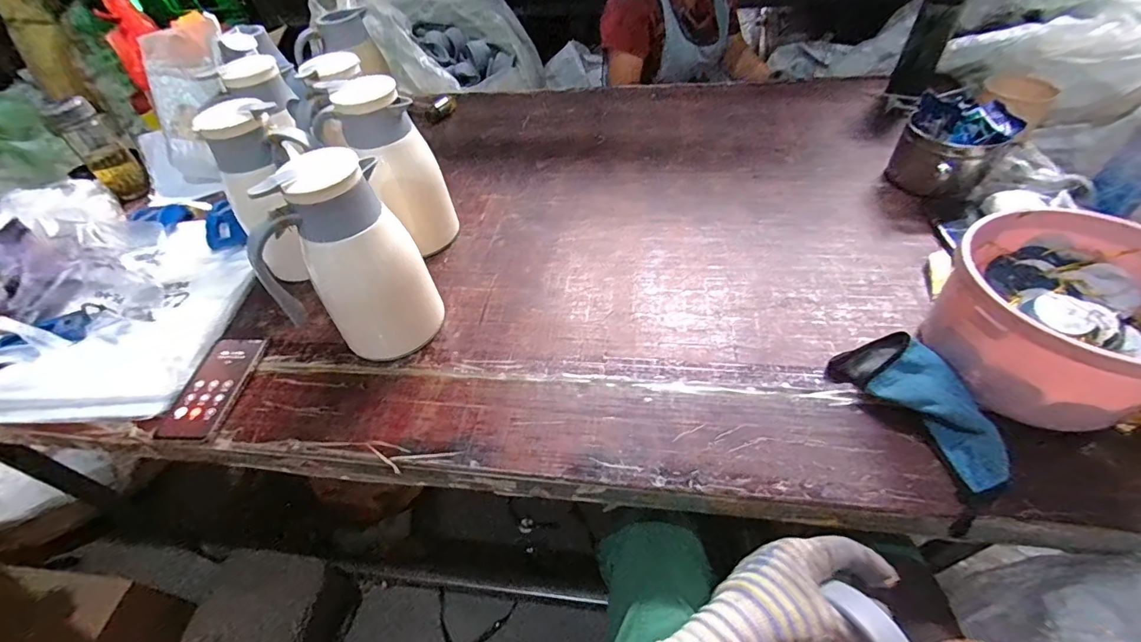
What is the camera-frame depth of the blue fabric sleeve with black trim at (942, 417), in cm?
52.3
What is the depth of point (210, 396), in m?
0.65
